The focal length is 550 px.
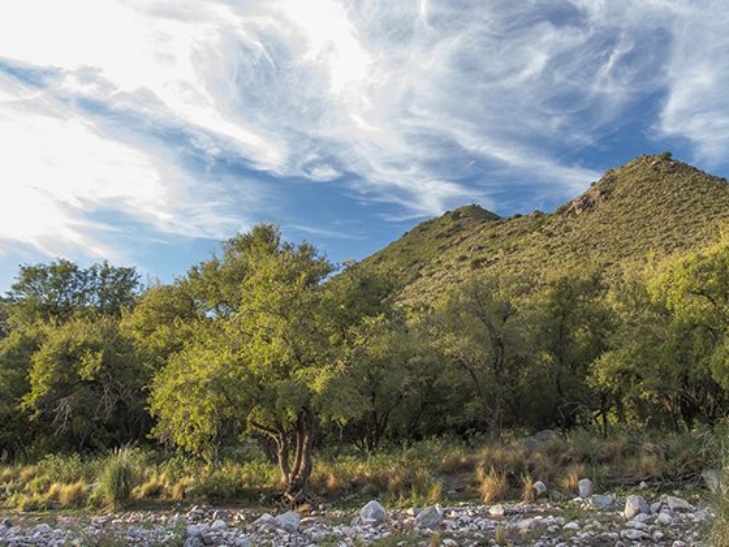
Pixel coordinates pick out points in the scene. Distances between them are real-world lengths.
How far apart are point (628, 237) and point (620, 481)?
44487 mm

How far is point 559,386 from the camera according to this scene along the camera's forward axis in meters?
27.8

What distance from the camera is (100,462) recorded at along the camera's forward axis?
22.5 meters

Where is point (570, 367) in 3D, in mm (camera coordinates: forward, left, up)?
(27888, -10665, -4882)

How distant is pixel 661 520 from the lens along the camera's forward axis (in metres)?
11.2

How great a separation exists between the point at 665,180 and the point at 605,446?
198 feet

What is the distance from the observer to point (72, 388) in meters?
26.5

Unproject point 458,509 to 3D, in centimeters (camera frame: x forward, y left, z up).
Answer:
(1439, -250, -626)

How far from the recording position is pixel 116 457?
18.2 m

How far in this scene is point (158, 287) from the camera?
2961 cm

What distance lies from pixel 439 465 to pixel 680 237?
4198 cm

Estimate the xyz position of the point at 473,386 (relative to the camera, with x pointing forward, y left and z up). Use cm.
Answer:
(2739, -549, -568)

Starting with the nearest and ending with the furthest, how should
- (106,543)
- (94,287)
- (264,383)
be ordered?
(106,543)
(264,383)
(94,287)

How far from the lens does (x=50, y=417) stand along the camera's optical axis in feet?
91.0

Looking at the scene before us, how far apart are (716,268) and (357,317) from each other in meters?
14.8

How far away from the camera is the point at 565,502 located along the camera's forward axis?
15291mm

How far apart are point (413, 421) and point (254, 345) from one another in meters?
15.2

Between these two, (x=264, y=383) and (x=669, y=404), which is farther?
(x=669, y=404)

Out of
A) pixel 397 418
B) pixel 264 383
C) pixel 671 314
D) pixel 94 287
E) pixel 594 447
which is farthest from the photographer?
pixel 94 287

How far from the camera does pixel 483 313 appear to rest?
25341 mm

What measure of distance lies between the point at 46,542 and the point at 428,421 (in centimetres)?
2201

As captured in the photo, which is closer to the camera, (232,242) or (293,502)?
(293,502)

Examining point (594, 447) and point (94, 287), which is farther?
point (94, 287)
